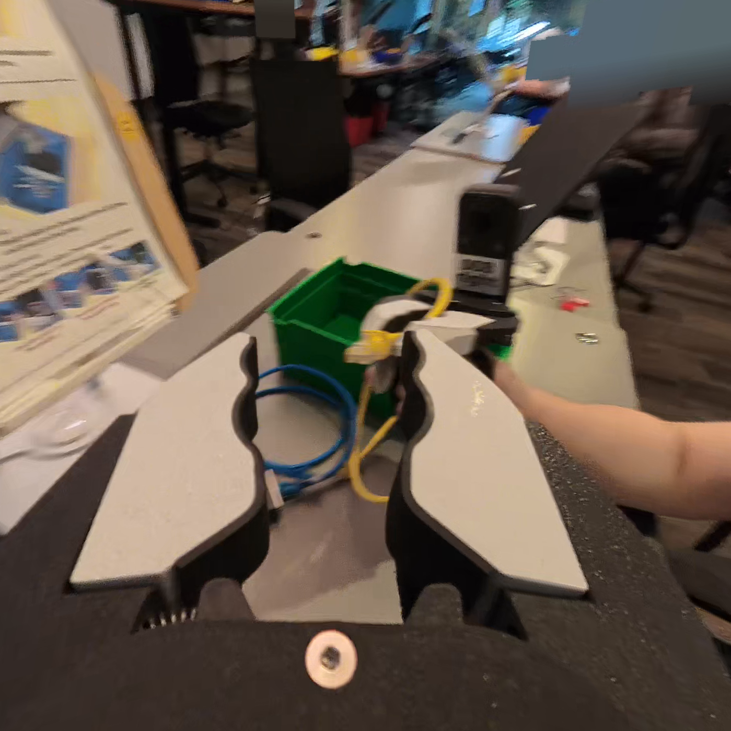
1. what is the distance from camera to pixel x=389, y=59 minus the distance to pixel x=100, y=496
Estimated 4671 mm.
2. Determine the distance from pixel x=187, y=484 to pixel x=100, y=496.
I get 15 mm.
3. Measure pixel x=389, y=59 to pixel x=606, y=691, straight line.
~5842 mm
